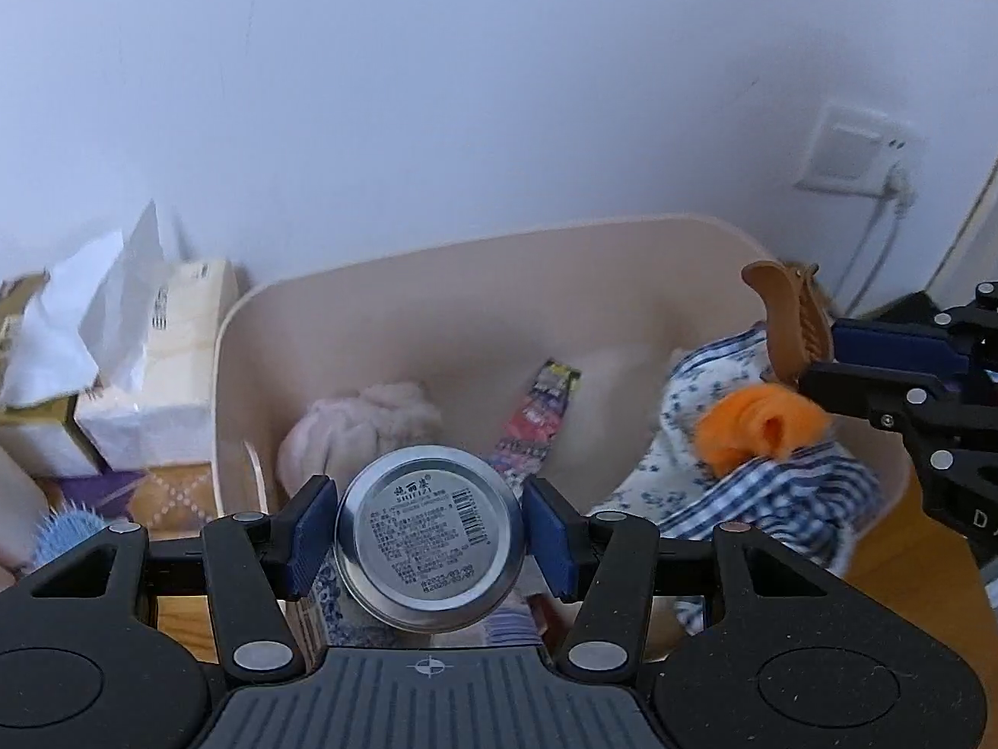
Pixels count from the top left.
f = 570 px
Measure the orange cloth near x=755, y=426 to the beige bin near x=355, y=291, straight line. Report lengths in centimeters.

Roughly 19.2 centimeters

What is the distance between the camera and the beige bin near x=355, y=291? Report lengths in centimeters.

Roughly 28.0 centimeters

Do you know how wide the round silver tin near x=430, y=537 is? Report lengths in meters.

Roughly 0.043 meters

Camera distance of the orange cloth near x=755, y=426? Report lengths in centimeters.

Roughly 16.9 centimeters

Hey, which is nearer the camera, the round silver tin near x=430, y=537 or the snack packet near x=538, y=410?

The round silver tin

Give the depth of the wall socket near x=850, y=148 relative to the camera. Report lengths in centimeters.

Roughly 36.8 centimeters

